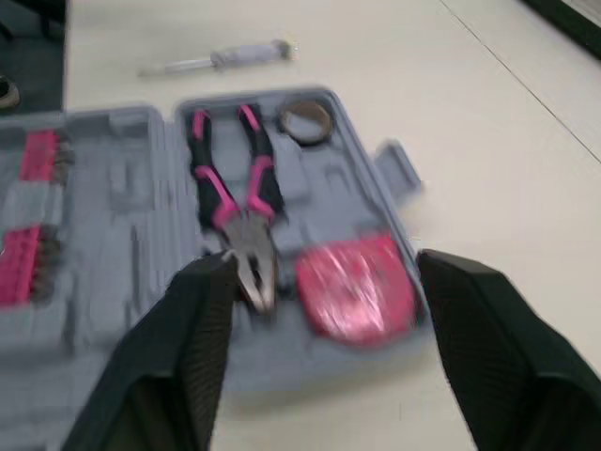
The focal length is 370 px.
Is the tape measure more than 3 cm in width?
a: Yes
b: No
a
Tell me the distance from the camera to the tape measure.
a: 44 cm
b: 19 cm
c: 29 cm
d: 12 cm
b
